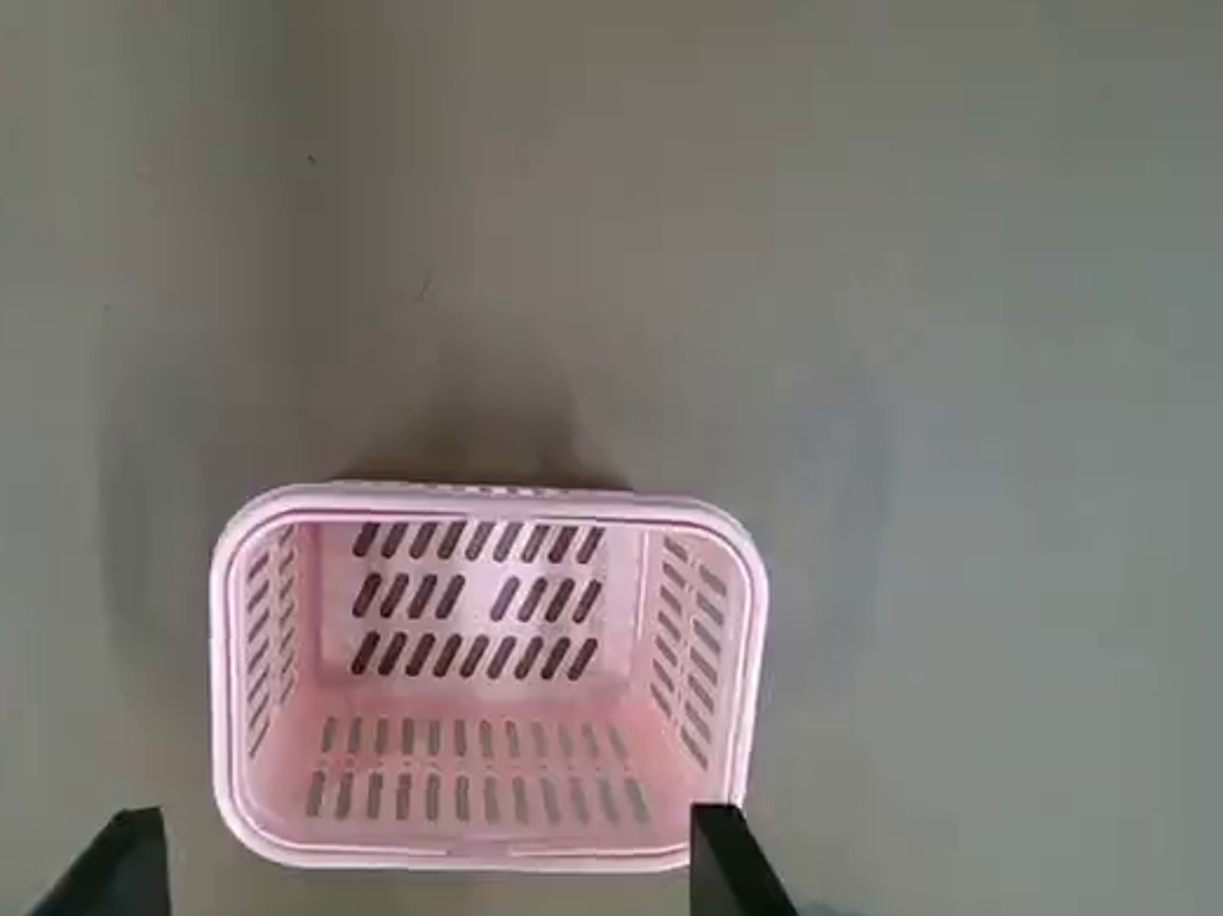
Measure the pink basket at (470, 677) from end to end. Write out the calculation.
True size ~ 27.5 cm
Opposite edges: (212, 672), (754, 685)
Apparent size = sqrt((754 - 212)**2 + (685 - 672)**2) = 542 px
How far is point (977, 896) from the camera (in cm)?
66.4
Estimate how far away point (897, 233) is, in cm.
56.3
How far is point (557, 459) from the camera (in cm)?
58.6
